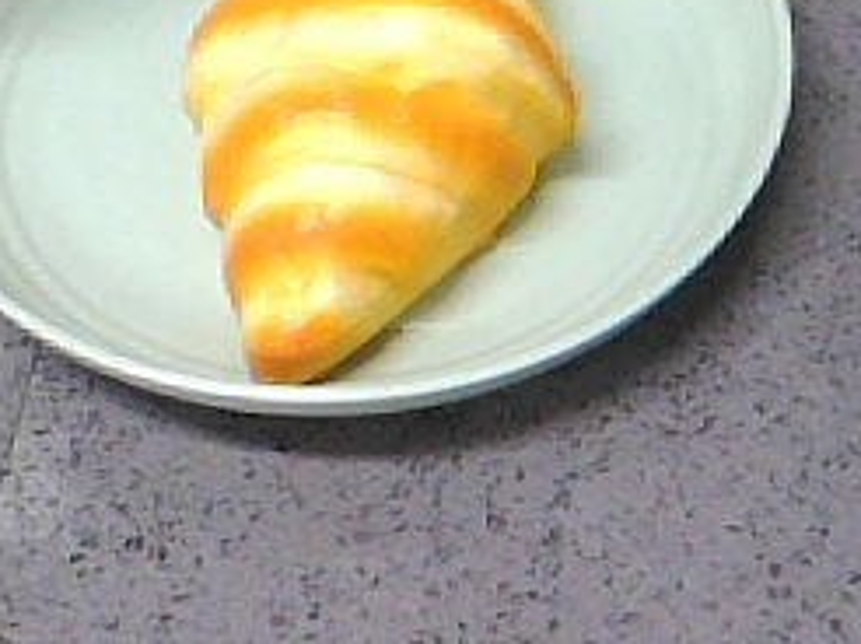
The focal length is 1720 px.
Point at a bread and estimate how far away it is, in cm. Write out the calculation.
Location: (383, 96)
Edges: (205, 157), (552, 36)
Size in the image = sqrt((552 - 205)^2 + (157 - 36)^2) = 367 px
Actual size: about 7.5 cm
Distance = focal length * actual size / size in the image = 1720 * 7.5 / 367 = 35.1 cm
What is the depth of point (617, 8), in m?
0.406
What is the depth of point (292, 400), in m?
0.312
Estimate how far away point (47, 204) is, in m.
0.375
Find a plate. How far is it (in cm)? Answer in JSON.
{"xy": [40, 145], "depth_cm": 38.6}
